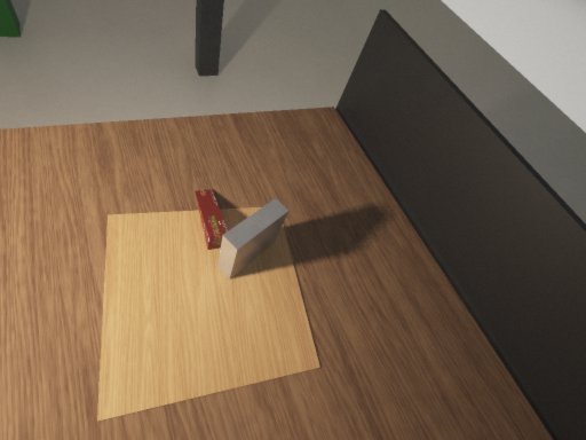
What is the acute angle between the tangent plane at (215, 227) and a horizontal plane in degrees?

Around 19°.

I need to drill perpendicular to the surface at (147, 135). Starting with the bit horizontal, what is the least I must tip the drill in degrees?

Around 90°.

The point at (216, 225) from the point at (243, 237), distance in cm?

Around 13 centimetres.

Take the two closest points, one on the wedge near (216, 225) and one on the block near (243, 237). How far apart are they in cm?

Around 2 centimetres.

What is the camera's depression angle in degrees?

Around 53°.

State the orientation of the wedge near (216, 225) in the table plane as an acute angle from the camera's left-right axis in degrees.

Around 71°.

